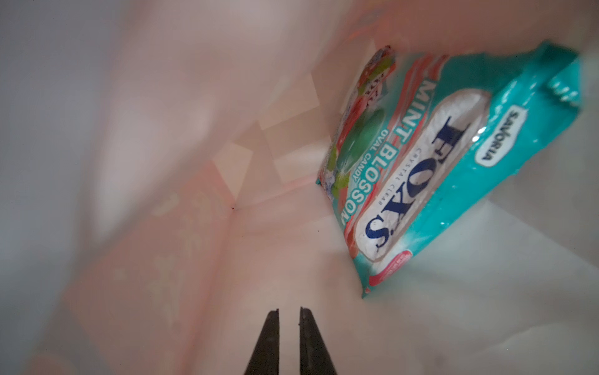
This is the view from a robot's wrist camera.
**Give me the range from the camera to the surface at x=347, y=190.
[A] 627 mm
[B] 158 mm
[C] 1249 mm
[D] 314 mm**
[B]

**Q: distance between the surface at x=398, y=229 and the surface at x=502, y=129?
[A] 62 mm
[B] 30 mm
[C] 278 mm
[D] 132 mm**
[A]

**What is the depth value of the surface at x=398, y=229?
[A] 69 mm
[B] 124 mm
[C] 39 mm**
[B]

**Estimate the depth separation of the surface at x=397, y=251 relative to the surface at x=512, y=165.
[A] 34 mm
[B] 75 mm**
[A]

**If I'm looking through this camera, how far away is the surface at x=483, y=69?
[A] 94 mm
[B] 64 mm**
[A]

**What is the direct line distance between the surface at x=397, y=251 and the surface at x=512, y=165?
[A] 64 mm
[B] 35 mm**
[A]

**Please tell me the depth of the surface at x=456, y=166 as seen from the camera.
[A] 48 mm
[B] 24 mm
[C] 97 mm
[D] 12 mm**
[C]

